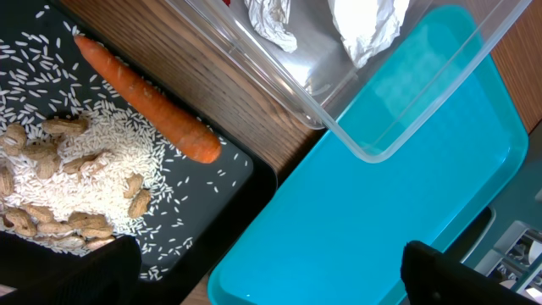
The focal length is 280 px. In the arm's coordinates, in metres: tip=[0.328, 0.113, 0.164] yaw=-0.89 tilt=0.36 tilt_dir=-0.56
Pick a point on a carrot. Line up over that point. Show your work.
Carrot: at (181, 128)
Going straight down, the gripper lands at: (211, 138)
Gap right in the picture ≈ -0.022 m
Gap up in the picture ≈ 0.009 m
Picture right, in the arm's axes = (cos(yaw), sin(yaw)) = (cos(-0.89), sin(-0.89)) = (0.629, -0.777)
Picture up, in the arm's axes = (-sin(yaw), cos(yaw)) = (0.777, 0.629)
Move = gap right × picture right + gap up × picture up = -0.022 × (0.629, -0.777) + 0.009 × (0.777, 0.629) = (-0.007, 0.023) m
Goal = tip + move = (0.328, 0.113) + (-0.007, 0.023) = (0.321, 0.136) m
Length of the move = √((-0.007)² + 0.023²) = 0.024 m
Already lined up (within 0.02 m)? 0.024 ≥ 0.02, so no
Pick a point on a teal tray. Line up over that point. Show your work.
Teal tray: at (315, 254)
Going straight down, the gripper lands at: (211, 138)
Gap right in the picture ≈ 0.121 m
Gap up in the picture ≈ -0.169 m
Picture right, in the arm's axes = (cos(yaw), sin(yaw)) = (cos(-0.89), sin(-0.89)) = (0.629, -0.777)
Picture up, in the arm's axes = (-sin(yaw), cos(yaw)) = (0.777, 0.629)
Move = gap right × picture right + gap up × picture up = 0.121 × (0.629, -0.777) + (-0.169) × (0.777, 0.629) = (-0.055, -0.200) m
Goal = tip + move = (0.328, 0.113) + (-0.055, -0.200) = (0.273, -0.087) m
Length of the move = √((-0.055)² + (-0.200)²) = 0.207 m
Already lined up (within 0.02 m)? 0.207 ≥ 0.02, so no
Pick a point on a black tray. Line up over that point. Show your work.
Black tray: at (166, 291)
Going straight down, the gripper lands at: (211, 138)
Gap right in the picture ≈ -0.052 m
Gap up in the picture ≈ -0.158 m
Picture right, in the arm's axes = (cos(yaw), sin(yaw)) = (cos(-0.89), sin(-0.89)) = (0.629, -0.777)
Picture up, in the arm's axes = (-sin(yaw), cos(yaw)) = (0.777, 0.629)
Move = gap right × picture right + gap up × picture up = -0.052 × (0.629, -0.777) + (-0.158) × (0.777, 0.629) = (-0.155, -0.059) m
Goal = tip + move = (0.328, 0.113) + (-0.155, -0.059) = (0.173, 0.054) m
Length of the move = √((-0.155)² + (-0.059)²) = 0.166 m
Already lined up (within 0.02 m)? 0.166 ≥ 0.02, so no
